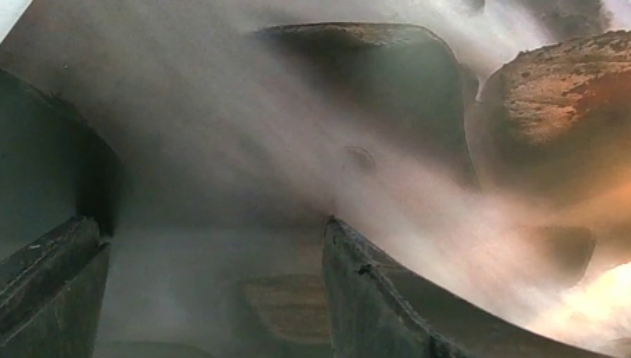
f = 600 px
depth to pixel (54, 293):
10.3 centimeters
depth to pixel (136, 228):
14.6 centimeters
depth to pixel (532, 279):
17.5 centimeters
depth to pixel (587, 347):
19.7 centimeters
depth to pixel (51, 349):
10.1 centimeters
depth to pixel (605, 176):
15.5 centimeters
